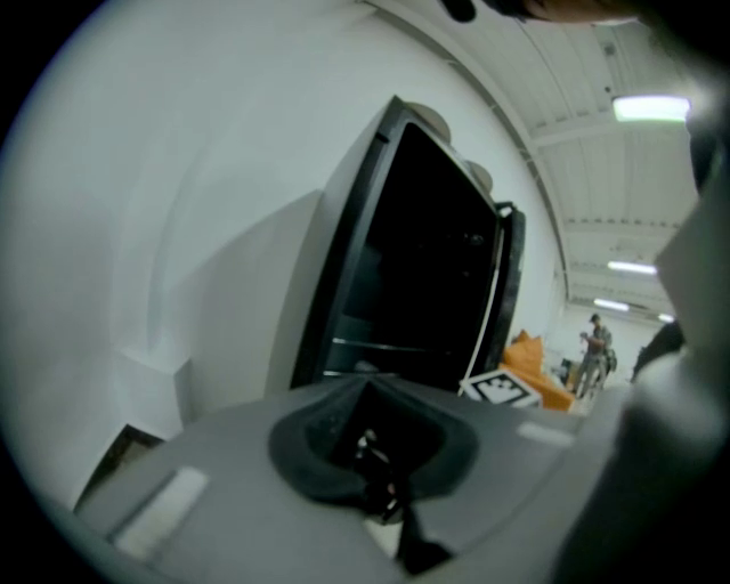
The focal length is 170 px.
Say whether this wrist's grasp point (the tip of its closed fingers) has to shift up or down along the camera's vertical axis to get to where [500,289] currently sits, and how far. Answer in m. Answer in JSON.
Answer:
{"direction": "up", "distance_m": 0.059}

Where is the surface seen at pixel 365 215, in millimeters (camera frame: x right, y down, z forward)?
(-1, -83, 177)

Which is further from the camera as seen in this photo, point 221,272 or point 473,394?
point 221,272

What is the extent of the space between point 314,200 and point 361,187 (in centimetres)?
39.0

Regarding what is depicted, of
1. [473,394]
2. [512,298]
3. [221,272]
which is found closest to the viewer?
[473,394]

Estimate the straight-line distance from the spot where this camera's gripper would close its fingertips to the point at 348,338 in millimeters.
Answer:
429

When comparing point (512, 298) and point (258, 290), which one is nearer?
point (512, 298)

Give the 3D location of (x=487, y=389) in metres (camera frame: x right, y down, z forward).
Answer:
(0.130, 0.106, 0.148)

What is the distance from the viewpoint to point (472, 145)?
80.5 cm

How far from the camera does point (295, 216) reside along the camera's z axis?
46.8cm

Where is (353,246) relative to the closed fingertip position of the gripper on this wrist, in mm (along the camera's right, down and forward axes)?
(-22, -99, 62)

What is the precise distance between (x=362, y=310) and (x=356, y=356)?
0.510ft

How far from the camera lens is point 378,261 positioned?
0.556 meters

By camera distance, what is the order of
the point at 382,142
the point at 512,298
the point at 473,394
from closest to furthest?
the point at 473,394, the point at 382,142, the point at 512,298

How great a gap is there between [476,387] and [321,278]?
0.204 meters

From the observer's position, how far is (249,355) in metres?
0.452

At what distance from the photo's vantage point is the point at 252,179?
394 mm

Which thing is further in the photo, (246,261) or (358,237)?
(246,261)

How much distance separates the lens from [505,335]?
312 millimetres

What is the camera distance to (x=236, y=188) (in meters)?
0.376

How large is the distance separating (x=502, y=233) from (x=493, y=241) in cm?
4.8

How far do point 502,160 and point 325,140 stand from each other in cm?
150.5

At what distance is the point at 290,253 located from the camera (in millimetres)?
475

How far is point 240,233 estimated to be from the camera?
1.333 feet

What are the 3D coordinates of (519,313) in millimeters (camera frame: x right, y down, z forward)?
(1464, 206, 1327)

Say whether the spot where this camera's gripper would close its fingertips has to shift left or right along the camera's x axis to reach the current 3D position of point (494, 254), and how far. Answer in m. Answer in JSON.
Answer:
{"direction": "right", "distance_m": 0.291}

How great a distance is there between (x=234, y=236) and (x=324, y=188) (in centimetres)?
30.4
